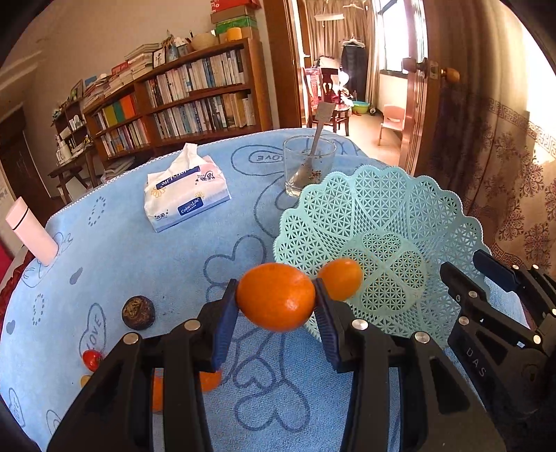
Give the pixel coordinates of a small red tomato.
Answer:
(91, 359)

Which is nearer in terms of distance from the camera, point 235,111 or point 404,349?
point 404,349

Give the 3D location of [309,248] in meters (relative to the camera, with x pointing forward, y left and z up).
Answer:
(0.219, -0.035, -0.019)

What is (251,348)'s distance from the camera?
0.17 metres

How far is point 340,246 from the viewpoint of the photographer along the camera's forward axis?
0.764 ft

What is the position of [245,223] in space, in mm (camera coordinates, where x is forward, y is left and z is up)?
(275, 39, 8)

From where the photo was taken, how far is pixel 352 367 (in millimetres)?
61

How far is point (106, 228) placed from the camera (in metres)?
0.30

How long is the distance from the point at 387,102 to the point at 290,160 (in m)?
4.00

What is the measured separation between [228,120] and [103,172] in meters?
1.46

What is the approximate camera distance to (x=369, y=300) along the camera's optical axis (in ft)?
0.60

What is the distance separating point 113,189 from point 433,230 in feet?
1.85

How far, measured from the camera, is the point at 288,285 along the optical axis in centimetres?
9.8

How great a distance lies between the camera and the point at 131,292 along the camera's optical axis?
0.21m

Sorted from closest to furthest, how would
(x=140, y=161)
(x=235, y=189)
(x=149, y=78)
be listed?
(x=235, y=189) → (x=149, y=78) → (x=140, y=161)

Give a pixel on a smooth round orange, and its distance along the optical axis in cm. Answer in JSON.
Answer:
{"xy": [275, 296], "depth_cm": 9.4}

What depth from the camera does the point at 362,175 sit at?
234 mm

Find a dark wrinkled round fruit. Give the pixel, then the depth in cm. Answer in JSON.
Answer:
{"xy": [138, 312], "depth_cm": 17.8}

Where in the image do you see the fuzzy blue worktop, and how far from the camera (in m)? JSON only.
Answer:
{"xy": [139, 250], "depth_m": 0.260}

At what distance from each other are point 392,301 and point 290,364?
113 millimetres

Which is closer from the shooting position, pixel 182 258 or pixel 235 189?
pixel 182 258
